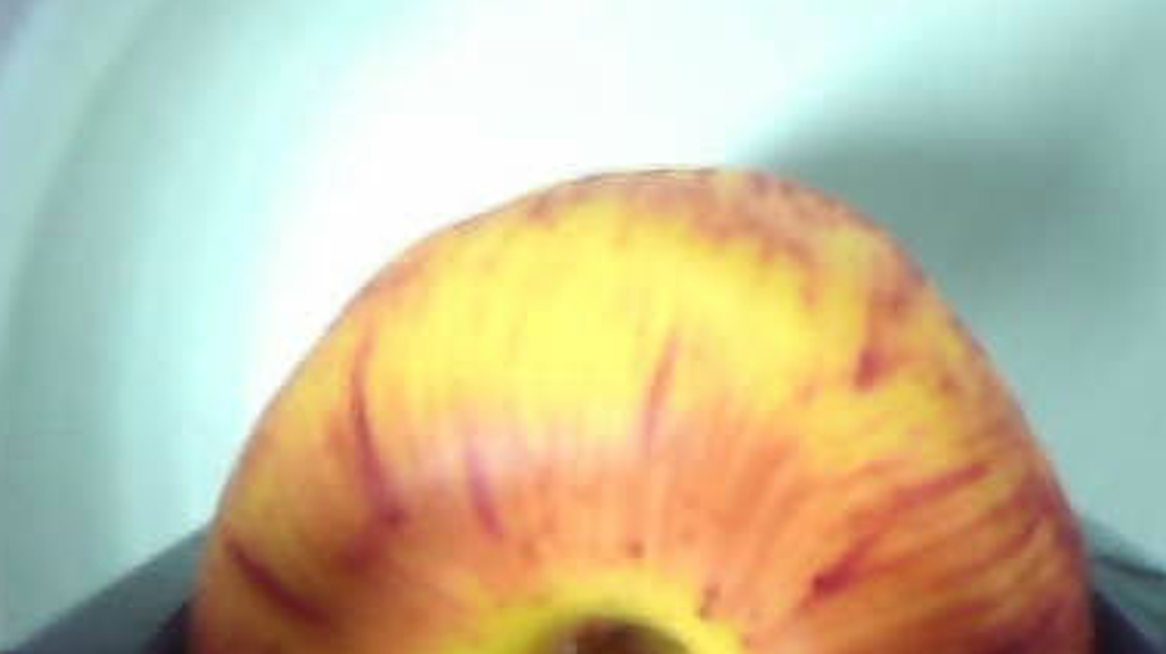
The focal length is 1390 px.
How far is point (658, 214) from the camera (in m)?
0.105
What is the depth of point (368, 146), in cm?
18.0
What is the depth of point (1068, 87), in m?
0.167
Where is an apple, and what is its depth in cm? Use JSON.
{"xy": [643, 547], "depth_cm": 9.4}
